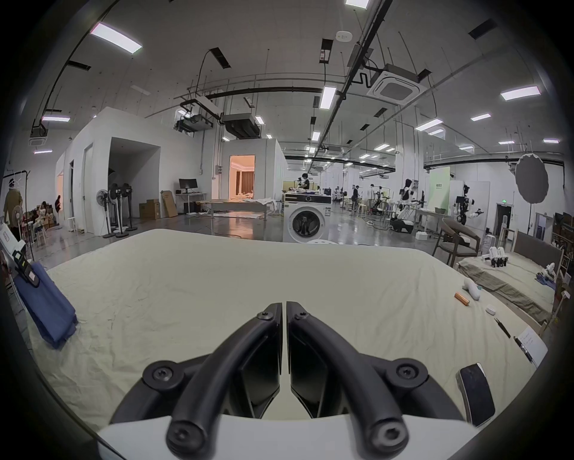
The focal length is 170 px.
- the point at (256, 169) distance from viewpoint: 6777 millimeters
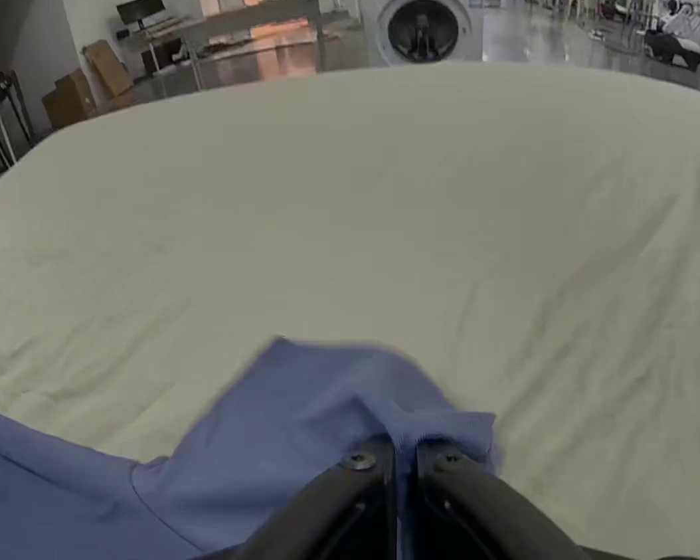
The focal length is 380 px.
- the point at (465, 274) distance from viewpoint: 277 millimeters
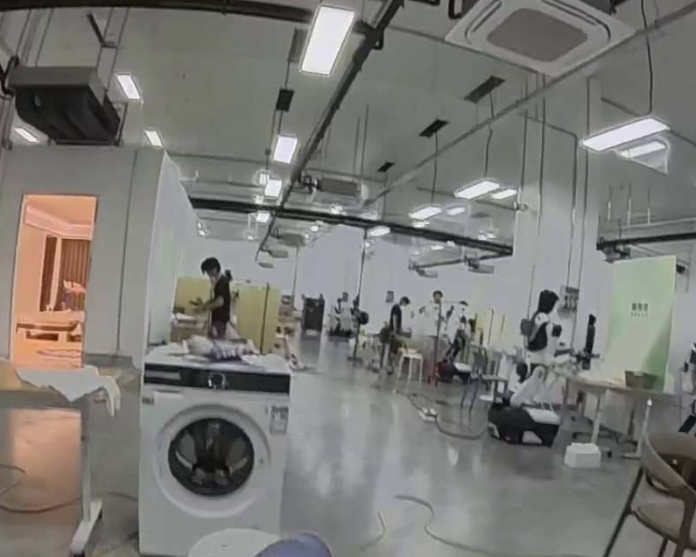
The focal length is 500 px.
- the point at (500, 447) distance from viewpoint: 4346 millimeters
